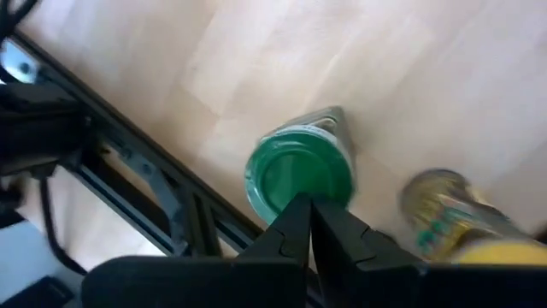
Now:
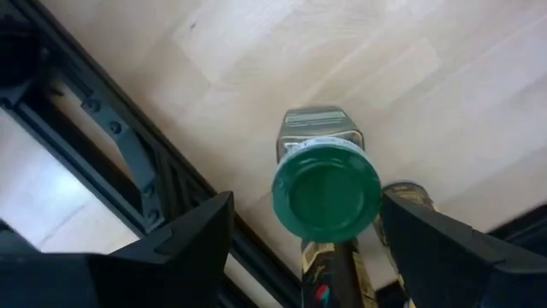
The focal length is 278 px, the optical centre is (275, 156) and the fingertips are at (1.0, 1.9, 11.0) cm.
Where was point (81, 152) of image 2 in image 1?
[126, 197]
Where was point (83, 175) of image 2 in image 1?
[128, 216]
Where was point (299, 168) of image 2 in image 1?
[264, 159]
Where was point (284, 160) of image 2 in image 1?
[252, 153]
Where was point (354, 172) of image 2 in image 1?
[318, 154]
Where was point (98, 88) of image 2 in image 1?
[128, 138]
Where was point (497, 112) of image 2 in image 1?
[521, 66]
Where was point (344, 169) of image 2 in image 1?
[307, 153]
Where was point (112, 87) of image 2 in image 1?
[140, 136]
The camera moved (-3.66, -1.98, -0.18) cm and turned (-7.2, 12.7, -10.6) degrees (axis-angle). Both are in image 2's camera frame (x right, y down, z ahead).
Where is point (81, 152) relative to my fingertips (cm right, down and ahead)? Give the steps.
Match in image 1: (126, 197)
Lens distortion: small
Without the rotation = (126, 197) rotated by (7.2, -12.7, 10.6) degrees = (33, 127)
Shift in x = 33 - 81 = -48 px
Pixels from centre = 33 - 275 = -242 px
Depth = (focal length * move right - pixels from centre * move ahead) / shift = (278 * (-3.66) - (-242) * (-0.18)) / (-48) = (-1017.48 - 43.56) / (-48) = -1061.04 / (-48) = 22.1 cm
Right of the camera ~ -15.7 cm
Down from the camera ~ -0.3 cm
Offset = (right, down, depth) - fingertips = (-15.7, -0.3, 22.1) - (1.0, 1.9, 11.0) = (-16.7, -2.2, 11.1) cm
Between the fingers? no
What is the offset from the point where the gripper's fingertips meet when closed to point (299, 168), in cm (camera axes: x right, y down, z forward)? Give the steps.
Match in image 1: (264, 159)
Lens distortion: small
Without the rotation = (264, 159) rotated by (7.2, -12.7, 10.6) degrees = (204, 115)
Shift in x = 204 - 299 = -95 px
Pixels from centre = 204 - 275 = -71 px
Depth = (focal length * move right - pixels from centre * move ahead) / shift = (278 * (-3.66) - (-71) * (-0.18)) / (-95) = (-1017.48 - 12.78) / (-95) = -1030.26 / (-95) = 10.8 cm
Right of the camera = (x - centre x) * depth / focal length = (299 - 275) * 10.8 / 278 = 0.9 cm
Down from the camera = (y - centre y) * depth / focal length = (168 - 156) * 10.8 / 278 = 0.5 cm
Offset = (right, down, depth) - fingertips = (0.9, 0.5, 10.8) - (1.0, 1.9, 11.0) = (-0.1, -1.4, -0.2) cm
Between the fingers? maybe
